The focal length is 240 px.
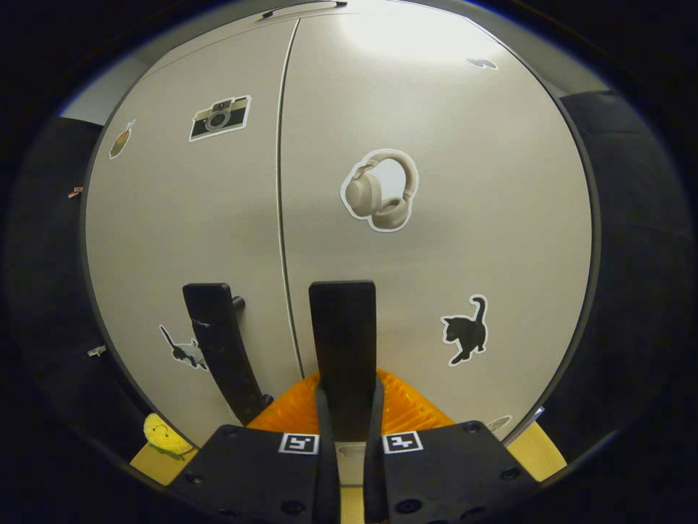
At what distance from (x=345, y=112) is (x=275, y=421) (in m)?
0.185

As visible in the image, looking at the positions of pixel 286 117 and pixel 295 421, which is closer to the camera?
pixel 295 421

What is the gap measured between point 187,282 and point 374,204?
0.136 m

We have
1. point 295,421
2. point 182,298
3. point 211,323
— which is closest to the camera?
point 295,421

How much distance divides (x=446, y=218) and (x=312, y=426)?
136mm

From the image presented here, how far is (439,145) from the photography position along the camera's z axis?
11.6cm

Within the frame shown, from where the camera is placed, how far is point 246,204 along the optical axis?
124 millimetres

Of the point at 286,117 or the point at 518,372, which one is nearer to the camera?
the point at 286,117

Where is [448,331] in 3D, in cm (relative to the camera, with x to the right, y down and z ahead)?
(6.5, 5.1, 13.7)

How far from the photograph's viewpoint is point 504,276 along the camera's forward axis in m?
0.130

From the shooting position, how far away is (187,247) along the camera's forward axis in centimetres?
12.9

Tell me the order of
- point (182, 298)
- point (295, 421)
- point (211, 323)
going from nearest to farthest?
point (295, 421), point (211, 323), point (182, 298)

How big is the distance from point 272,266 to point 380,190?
0.257 ft

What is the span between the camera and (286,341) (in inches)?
5.51

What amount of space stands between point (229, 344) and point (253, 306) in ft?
0.117

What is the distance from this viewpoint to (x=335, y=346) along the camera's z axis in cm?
10.4

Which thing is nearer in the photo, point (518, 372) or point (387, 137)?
point (387, 137)

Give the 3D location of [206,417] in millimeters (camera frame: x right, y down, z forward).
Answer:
(-156, 191, 164)

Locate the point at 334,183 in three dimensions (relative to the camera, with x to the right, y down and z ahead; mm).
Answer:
(-8, -49, 122)

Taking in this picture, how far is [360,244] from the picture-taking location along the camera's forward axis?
12.8cm

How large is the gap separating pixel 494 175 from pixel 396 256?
90mm

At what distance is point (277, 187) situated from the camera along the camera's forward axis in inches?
4.82

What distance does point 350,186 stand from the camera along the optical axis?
122mm
